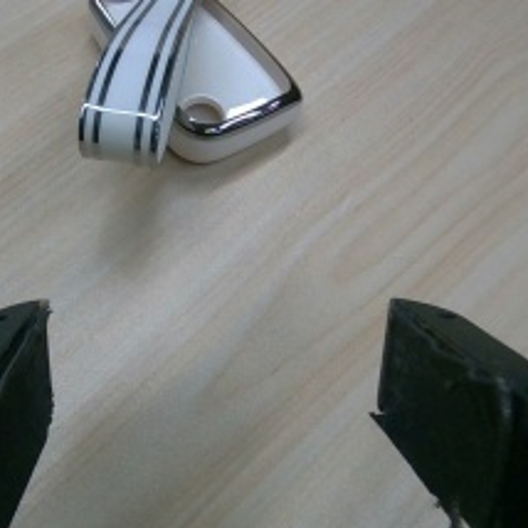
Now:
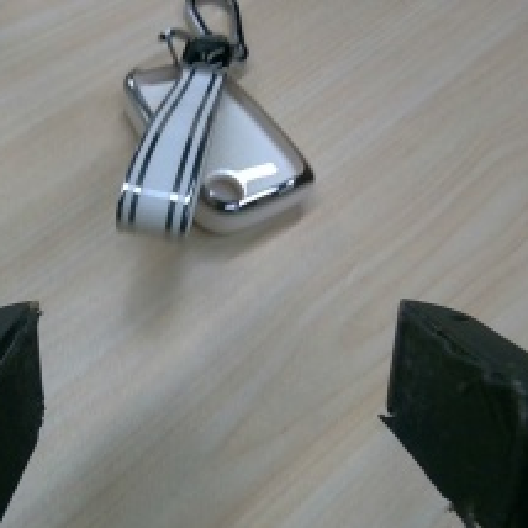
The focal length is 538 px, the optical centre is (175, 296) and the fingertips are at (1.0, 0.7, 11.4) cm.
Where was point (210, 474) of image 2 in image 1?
[196, 421]
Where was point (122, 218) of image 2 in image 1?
[85, 140]
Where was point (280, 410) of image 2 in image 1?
[270, 350]
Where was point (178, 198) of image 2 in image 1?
[146, 117]
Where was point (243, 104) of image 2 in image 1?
[221, 20]
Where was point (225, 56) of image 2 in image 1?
out of view
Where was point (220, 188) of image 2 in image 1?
[200, 113]
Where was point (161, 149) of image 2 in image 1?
[125, 65]
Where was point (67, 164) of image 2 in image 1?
[30, 95]
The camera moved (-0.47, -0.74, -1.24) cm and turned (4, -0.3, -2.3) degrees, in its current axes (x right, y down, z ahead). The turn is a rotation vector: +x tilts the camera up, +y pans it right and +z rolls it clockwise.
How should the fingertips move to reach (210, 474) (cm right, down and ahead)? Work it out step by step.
Match in image 1: (196, 421)
Lens distortion: small
Without the rotation = (196, 421) rotated by (-4, 0.3, 2.3) degrees = (193, 462)
Disparity in x = 193 - 210 = -17 px
Pixels from centre = 193 - 175 = 18 px
Depth = (focal length * move right - pixels from centre * move ahead) / disparity = (538 * (-0.47) - 18 * (-1.24)) / (-17) = (-252.86 - (-22.32)) / (-17) = -230.54 / (-17) = 13.6 cm
Right of the camera = (x - centre x) * depth / focal length = (210 - 175) * 13.6 / 538 = 0.9 cm
Down from the camera = (y - centre y) * depth / focal length = (474 - 296) * 13.6 / 538 = 4.5 cm
From the fingertips = (right, down, depth) - fingertips = (0.9, 4.5, 13.6) - (1.0, 0.7, 11.4) = (-0.1, 3.8, 2.2) cm
Between the fingers? no
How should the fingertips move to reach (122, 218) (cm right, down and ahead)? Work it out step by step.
Match in image 1: (85, 140)
Lens distortion: small
Without the rotation = (85, 140) rotated by (-4, 0.3, 2.3) degrees = (95, 177)
Disparity in y = 177 - 218 = -41 px
Pixels from centre = 177 - 296 = -119 px
Depth = (focal length * move down - pixels from centre * move ahead) / disparity = (538 * (-0.74) - (-119) * (-1.24)) / (-41) = (-398.12 - 147.56) / (-41) = -545.68 / (-41) = 13.3 cm
Right of the camera = (x - centre x) * depth / focal length = (122 - 175) * 13.3 / 538 = -1.3 cm
Down from the camera = (y - centre y) * depth / focal length = (218 - 296) * 13.3 / 538 = -1.9 cm
From the fingertips = (right, down, depth) - fingertips = (-1.3, -1.9, 13.3) - (1.0, 0.7, 11.4) = (-2.3, -2.6, 1.9) cm
Between the fingers? no
